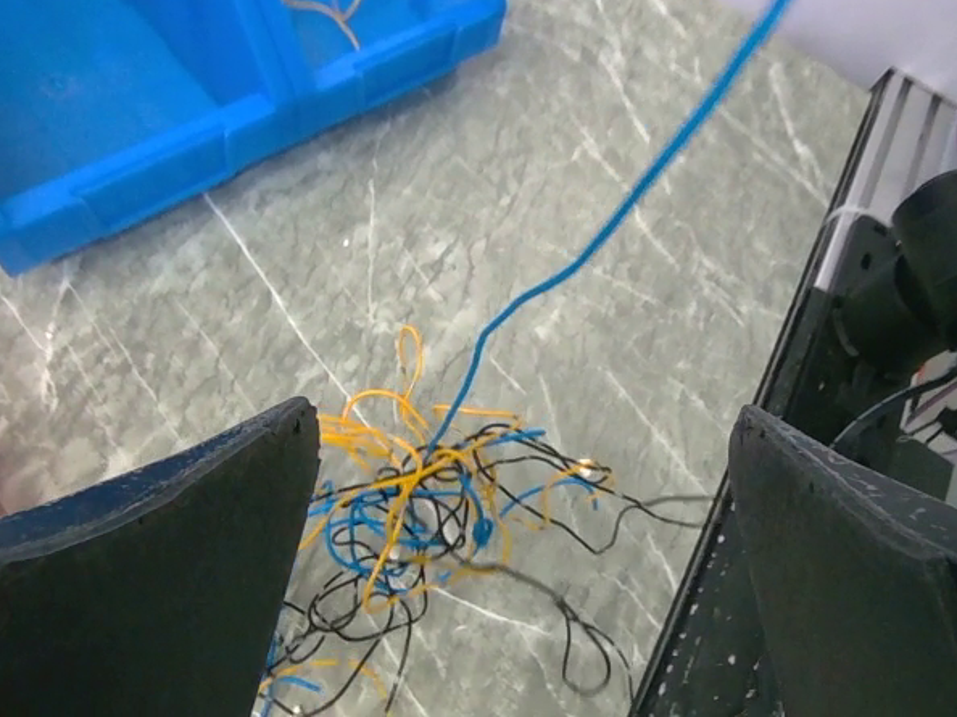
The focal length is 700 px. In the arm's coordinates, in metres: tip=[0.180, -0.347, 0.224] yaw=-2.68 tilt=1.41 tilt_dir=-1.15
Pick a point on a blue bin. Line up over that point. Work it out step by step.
Blue bin: at (100, 71)
Where the gripper would land: (419, 584)
Offset right in the picture ≈ -0.213 m
Offset up in the picture ≈ 0.264 m
Picture right, in the arm's axes = (cos(yaw), sin(yaw)) = (cos(-2.68), sin(-2.68)) = (-0.895, -0.445)
Picture up, in the arm's axes = (-sin(yaw), cos(yaw)) = (0.445, -0.895)
Move = offset right × picture right + offset up × picture up = -0.213 × (-0.895, -0.445) + 0.264 × (0.445, -0.895) = (0.308, -0.141) m
Goal = tip + move = (0.180, -0.347) + (0.308, -0.141) = (0.488, -0.488) m
Length of the move = √(0.308² + (-0.141)²) = 0.339 m
Lined up already (within 0.02 m)? 0.339 ≥ 0.02, so no
